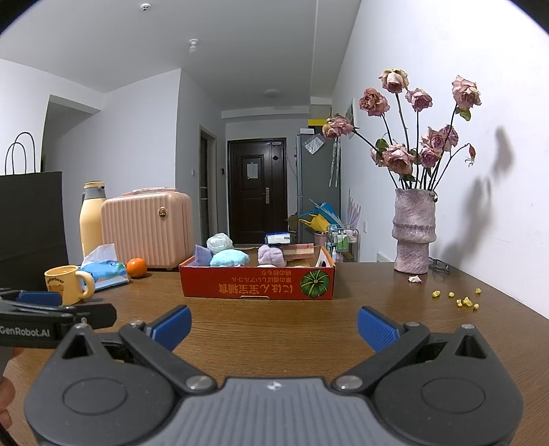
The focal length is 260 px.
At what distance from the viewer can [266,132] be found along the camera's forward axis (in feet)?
15.12

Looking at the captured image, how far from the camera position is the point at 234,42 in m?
2.07

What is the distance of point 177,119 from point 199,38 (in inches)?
41.66

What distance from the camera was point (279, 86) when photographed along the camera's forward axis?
3.38m

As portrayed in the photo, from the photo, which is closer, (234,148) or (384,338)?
(384,338)

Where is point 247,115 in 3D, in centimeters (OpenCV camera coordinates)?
(-53.3, -251.0, 438.6)

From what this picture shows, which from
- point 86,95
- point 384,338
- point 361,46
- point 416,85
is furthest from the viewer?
point 86,95

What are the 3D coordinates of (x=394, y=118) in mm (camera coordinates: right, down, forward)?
(658, -717, 1180)

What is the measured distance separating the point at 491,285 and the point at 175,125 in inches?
125.55

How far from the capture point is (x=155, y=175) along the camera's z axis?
276.9 cm

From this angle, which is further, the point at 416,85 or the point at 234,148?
the point at 234,148

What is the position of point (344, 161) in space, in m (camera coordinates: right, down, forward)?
(0.789, -0.998, 2.752)

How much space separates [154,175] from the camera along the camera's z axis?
2.77 meters

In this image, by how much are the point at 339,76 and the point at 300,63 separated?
523 mm

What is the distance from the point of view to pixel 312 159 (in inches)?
120.17

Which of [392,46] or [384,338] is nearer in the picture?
[384,338]

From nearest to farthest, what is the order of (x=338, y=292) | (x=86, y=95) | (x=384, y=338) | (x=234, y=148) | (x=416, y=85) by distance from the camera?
(x=384, y=338) → (x=338, y=292) → (x=416, y=85) → (x=86, y=95) → (x=234, y=148)

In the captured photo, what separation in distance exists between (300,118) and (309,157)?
1993 millimetres

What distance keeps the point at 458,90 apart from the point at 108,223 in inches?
40.98

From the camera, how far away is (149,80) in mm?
2525

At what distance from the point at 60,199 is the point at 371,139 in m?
1.86

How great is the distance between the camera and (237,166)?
15.862 ft

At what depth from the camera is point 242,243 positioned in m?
5.16
